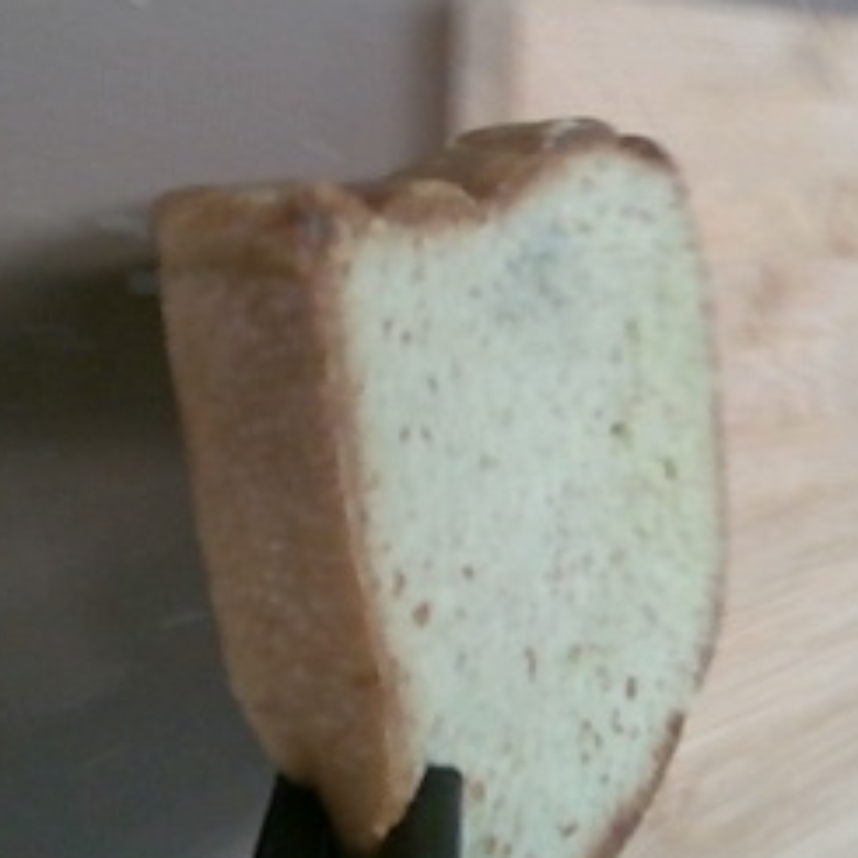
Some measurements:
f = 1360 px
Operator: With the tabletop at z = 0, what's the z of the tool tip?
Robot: 7.3 cm
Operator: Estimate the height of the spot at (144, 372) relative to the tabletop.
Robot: 0.0 cm
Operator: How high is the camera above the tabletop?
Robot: 19.1 cm
